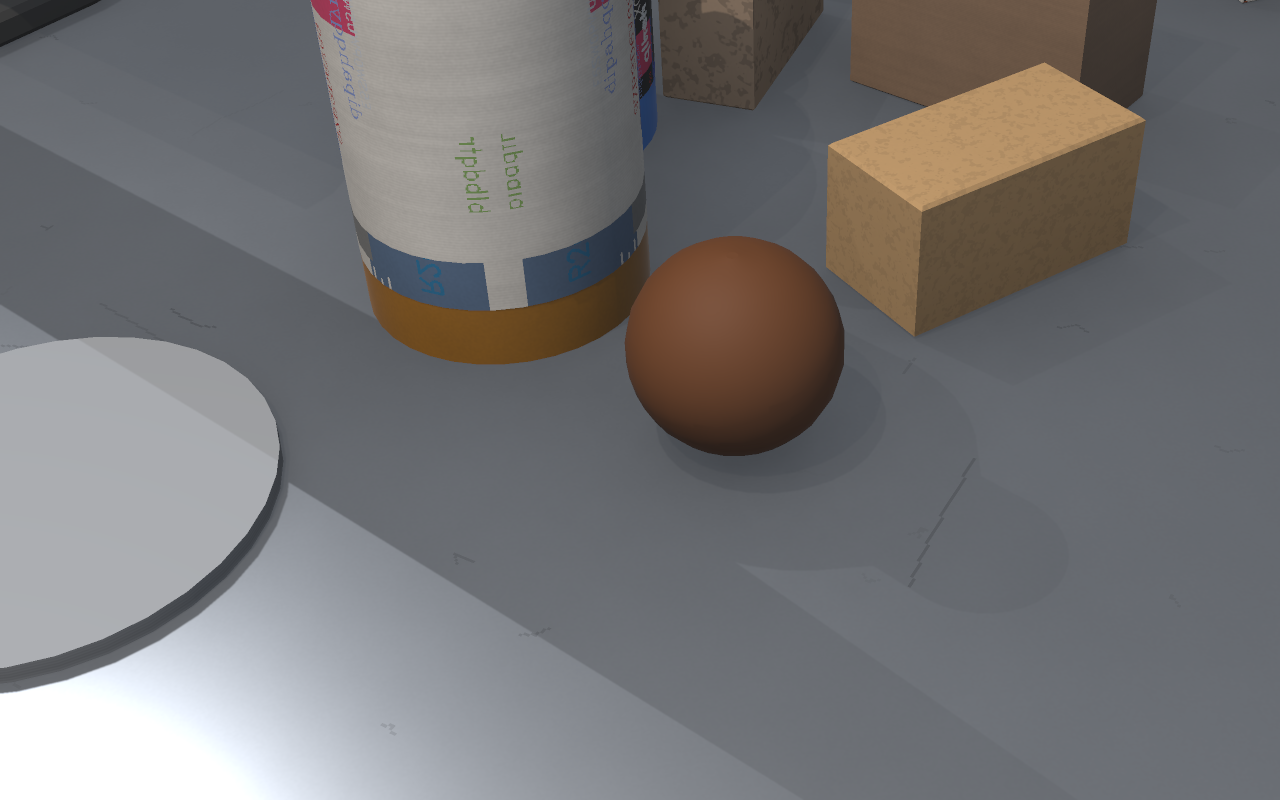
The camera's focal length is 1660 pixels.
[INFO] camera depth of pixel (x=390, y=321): 38 cm
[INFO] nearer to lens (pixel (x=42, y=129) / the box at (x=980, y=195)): the box at (x=980, y=195)
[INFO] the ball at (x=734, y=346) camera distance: 31 cm
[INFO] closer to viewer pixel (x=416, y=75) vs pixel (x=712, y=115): pixel (x=416, y=75)
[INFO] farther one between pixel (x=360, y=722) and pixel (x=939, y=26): pixel (x=939, y=26)
